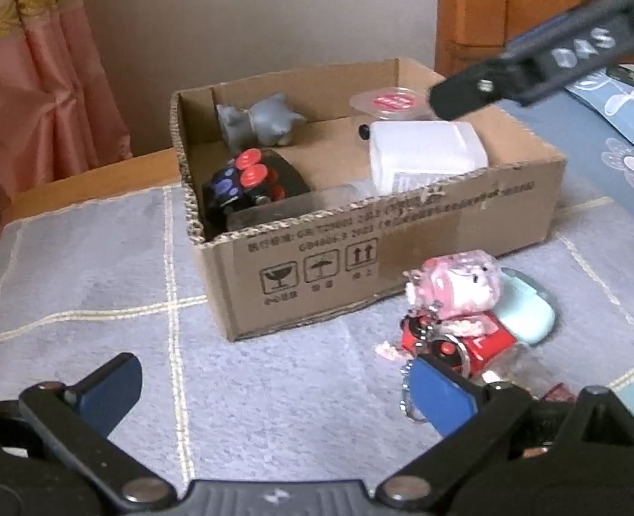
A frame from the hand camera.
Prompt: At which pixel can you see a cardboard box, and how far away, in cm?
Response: (x=401, y=223), 25 cm

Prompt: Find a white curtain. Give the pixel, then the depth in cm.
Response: Not in frame

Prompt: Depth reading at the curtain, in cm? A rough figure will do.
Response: 44 cm

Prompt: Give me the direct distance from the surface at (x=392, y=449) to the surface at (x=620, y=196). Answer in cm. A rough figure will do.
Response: 58 cm

